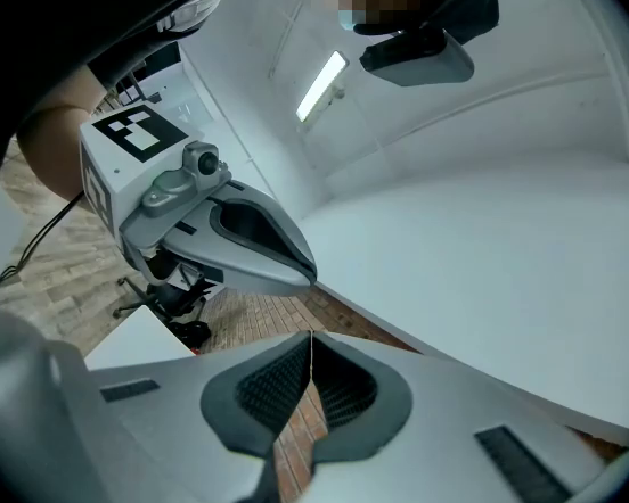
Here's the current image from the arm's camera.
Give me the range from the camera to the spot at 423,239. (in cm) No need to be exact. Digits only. 73
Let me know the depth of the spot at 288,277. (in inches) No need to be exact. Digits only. 4
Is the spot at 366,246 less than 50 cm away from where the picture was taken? Nope.
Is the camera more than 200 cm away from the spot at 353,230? Nope.
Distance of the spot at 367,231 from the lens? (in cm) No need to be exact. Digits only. 114
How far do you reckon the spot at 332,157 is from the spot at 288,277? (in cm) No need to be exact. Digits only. 287
